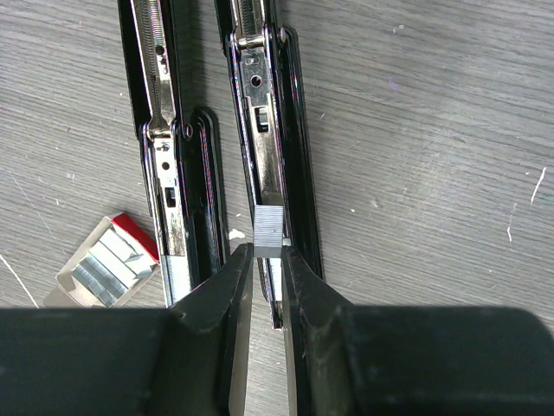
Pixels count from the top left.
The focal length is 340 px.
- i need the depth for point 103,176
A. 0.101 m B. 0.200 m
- B. 0.200 m
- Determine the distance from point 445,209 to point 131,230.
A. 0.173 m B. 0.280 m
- A. 0.173 m
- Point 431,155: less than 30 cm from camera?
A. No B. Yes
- B. Yes
